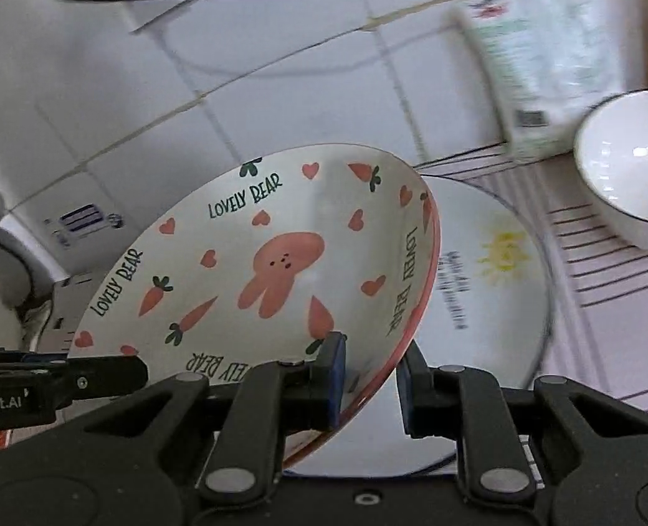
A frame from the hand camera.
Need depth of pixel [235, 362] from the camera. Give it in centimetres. 18.7 centimetres
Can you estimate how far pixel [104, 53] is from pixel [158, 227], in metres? 0.190 metres
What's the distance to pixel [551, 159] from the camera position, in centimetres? 31.8 centimetres
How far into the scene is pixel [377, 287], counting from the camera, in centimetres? 17.1 centimetres
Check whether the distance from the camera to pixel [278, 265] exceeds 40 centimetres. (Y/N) N
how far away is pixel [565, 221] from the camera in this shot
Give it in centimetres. 27.7 centimetres
